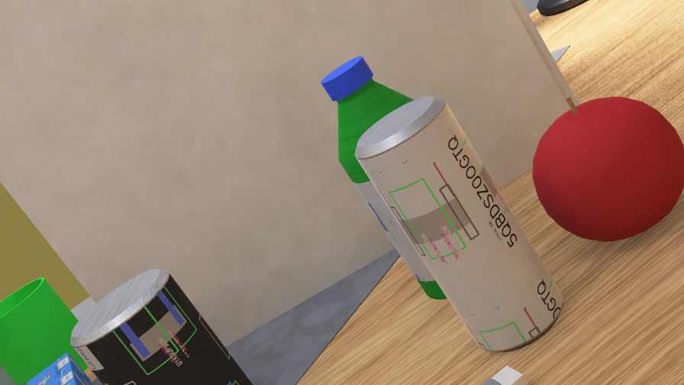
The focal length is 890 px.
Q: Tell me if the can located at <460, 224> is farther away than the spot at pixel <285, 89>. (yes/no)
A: no
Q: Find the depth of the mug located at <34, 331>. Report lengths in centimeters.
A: approx. 85.2 centimeters
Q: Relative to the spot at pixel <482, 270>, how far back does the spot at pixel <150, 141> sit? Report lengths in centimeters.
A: approx. 21.2 centimeters
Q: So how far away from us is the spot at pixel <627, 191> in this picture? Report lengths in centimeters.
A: approx. 45.6 centimeters
